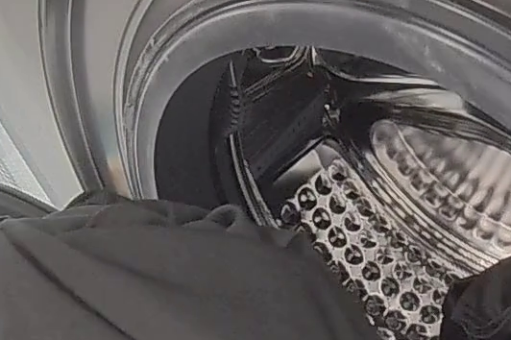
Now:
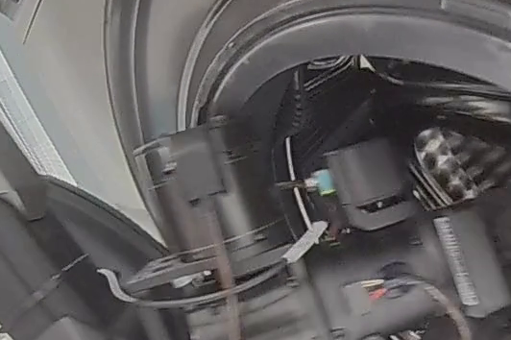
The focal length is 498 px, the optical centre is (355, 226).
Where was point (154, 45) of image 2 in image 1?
[87, 48]
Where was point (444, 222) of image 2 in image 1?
moved
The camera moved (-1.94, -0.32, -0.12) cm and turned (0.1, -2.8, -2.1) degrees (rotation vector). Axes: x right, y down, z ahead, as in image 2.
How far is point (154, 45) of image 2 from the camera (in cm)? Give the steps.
Match in image 1: (87, 48)
Lens distortion: too large to triangulate
Depth by eye ~ 23.8 cm
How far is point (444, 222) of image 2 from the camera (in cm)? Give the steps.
Match in image 1: it moved, so can't triangulate
Depth by eye ~ 21.8 cm
